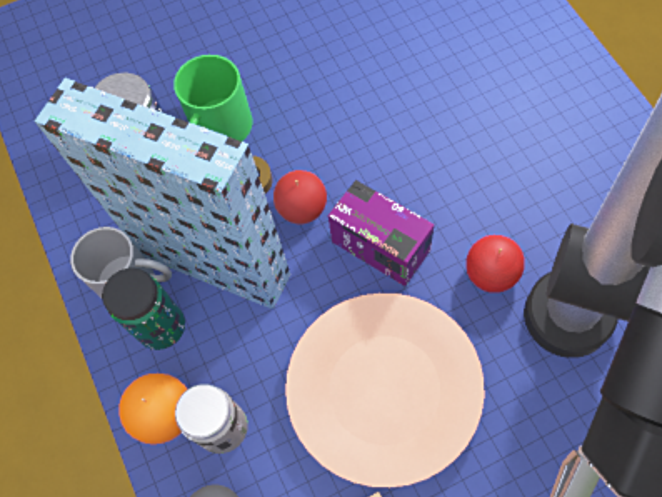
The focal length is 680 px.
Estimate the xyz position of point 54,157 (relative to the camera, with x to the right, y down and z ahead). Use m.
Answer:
(-0.399, -0.129, 1.020)

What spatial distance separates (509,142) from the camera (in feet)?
3.207

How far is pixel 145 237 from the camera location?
2.791ft

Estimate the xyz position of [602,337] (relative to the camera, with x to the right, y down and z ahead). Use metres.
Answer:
(0.331, 0.109, 0.810)

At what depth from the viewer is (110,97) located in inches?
26.36

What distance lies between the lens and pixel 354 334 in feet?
2.834

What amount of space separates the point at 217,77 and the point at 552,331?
1.896ft

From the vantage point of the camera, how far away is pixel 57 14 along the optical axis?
44.72 inches

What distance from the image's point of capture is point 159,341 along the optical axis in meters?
0.848

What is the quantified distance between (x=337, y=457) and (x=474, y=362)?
7.95 inches

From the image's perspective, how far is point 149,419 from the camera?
0.770 meters

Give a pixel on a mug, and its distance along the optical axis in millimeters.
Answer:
(110,257), 929 millimeters

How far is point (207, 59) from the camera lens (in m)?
0.962
